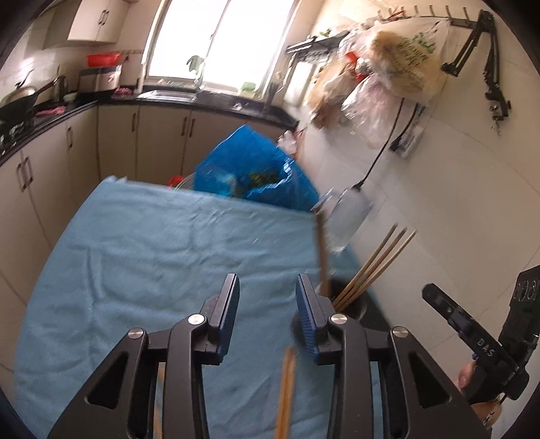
The z-distance from the camera to the spot at (x=359, y=169) is 71 cm.
Of the spot at (x=212, y=352) and the spot at (x=336, y=199), the lower depth value goes to the spot at (x=212, y=352).
The z-distance from the camera to the spot at (x=182, y=158) is 132 cm.
Taking depth into account, the spot at (x=278, y=188) and the spot at (x=164, y=188) are 32 cm apart.
The estimated depth of the spot at (x=164, y=188) from the camera is 48 cm.
Between the spot at (x=156, y=135) and the spot at (x=278, y=188), the one lying at greater depth is the spot at (x=156, y=135).
The actual distance between the spot at (x=359, y=169) and the spot at (x=212, y=352) is close to 78 cm.
